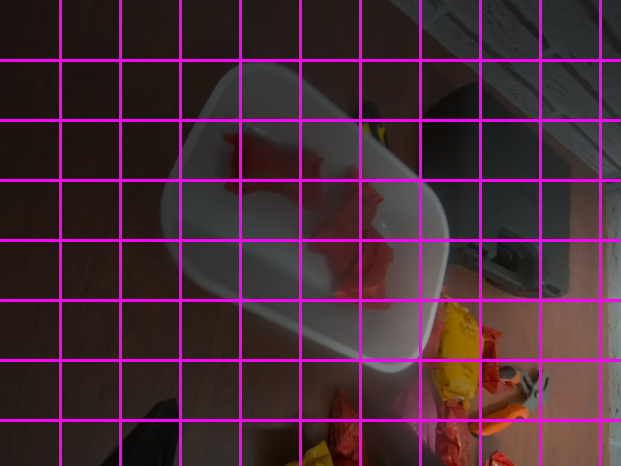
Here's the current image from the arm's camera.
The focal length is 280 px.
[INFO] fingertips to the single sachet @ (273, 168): 17 cm
